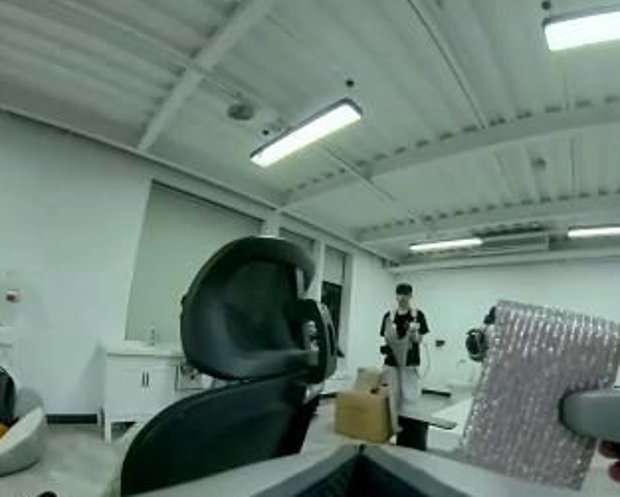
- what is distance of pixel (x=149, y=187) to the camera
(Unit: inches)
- It's roughly 124.2 in from the lens.
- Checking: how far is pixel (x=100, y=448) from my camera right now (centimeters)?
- About 184.4 cm.
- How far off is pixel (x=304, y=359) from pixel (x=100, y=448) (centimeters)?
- About 261.6 cm.
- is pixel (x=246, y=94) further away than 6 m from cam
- no
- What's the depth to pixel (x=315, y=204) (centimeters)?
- Around 431.6 cm.
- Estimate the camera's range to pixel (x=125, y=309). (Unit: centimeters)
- Estimated at 277.6 cm.
